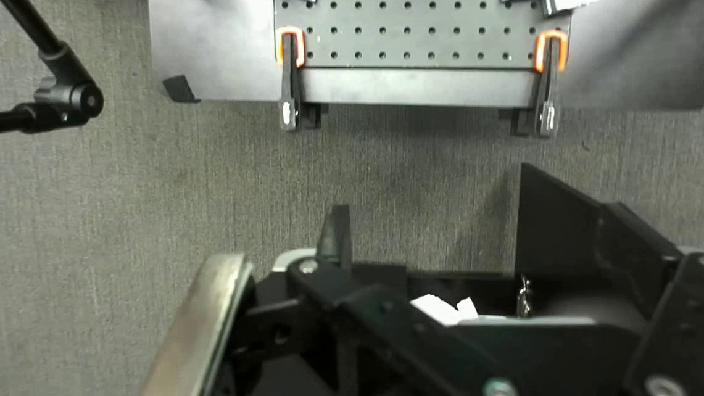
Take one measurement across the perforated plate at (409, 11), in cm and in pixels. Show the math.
True span ≈ 27.5 cm
Edge pixels: (274, 10), (542, 10)
Span in the image = 542 − 274 = 268 px
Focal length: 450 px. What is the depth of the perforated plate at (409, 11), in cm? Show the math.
Distance = focal length × true span ÷ span in the image = 450 × 27.5 ÷ 268 = 46.2 cm
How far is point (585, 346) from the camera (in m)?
0.088
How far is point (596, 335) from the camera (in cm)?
9.2
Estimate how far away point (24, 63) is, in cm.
125.5
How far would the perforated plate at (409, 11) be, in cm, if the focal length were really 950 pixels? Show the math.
Distance = focal length × true span ÷ span in the image = 950 × 27.5 ÷ 268 = 97.5 cm
